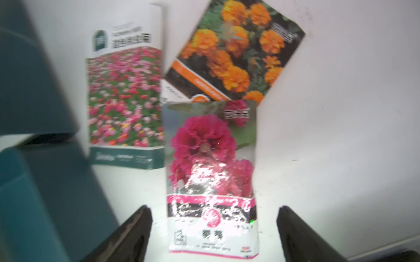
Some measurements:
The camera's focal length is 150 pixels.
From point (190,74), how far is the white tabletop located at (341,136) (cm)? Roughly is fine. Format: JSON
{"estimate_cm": 18}
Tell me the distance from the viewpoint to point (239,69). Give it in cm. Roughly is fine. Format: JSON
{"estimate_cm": 17}
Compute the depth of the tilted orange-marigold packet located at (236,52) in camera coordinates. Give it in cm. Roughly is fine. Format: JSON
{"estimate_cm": 16}
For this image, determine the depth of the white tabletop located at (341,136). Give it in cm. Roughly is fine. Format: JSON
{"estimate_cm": 16}
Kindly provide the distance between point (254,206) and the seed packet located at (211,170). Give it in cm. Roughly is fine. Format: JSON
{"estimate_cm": 6}
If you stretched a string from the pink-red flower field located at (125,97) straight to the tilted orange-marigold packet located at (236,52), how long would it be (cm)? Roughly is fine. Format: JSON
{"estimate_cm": 14}
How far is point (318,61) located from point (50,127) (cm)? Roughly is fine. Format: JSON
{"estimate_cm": 31}
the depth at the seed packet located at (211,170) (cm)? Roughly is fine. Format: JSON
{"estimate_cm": 17}
